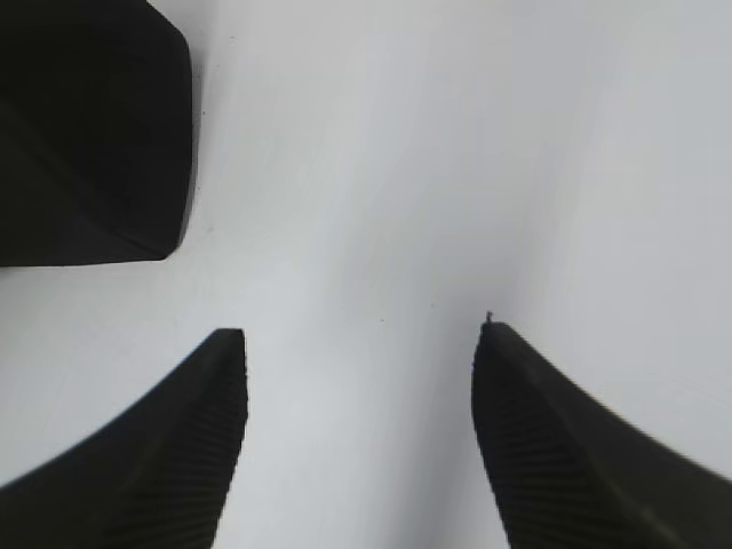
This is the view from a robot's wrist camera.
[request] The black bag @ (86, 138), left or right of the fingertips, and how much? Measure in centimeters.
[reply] left 13.2 cm
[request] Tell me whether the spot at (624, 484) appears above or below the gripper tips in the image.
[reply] below
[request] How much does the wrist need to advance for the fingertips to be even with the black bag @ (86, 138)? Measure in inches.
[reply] about 7.1 in
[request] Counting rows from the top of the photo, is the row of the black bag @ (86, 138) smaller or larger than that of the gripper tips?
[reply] smaller
